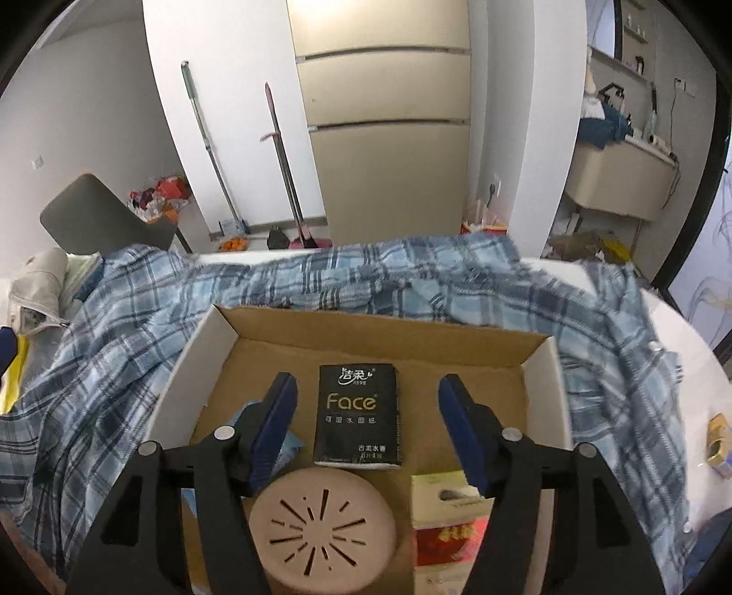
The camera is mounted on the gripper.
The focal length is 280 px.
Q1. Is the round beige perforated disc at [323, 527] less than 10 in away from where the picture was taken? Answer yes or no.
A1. Yes.

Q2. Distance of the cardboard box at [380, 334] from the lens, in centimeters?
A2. 18.1

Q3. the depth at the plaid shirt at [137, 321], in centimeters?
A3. 23.2

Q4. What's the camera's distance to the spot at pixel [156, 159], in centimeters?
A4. 210.6

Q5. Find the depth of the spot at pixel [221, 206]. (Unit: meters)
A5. 1.504

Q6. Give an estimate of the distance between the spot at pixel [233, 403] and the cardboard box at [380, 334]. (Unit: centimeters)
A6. 11.9

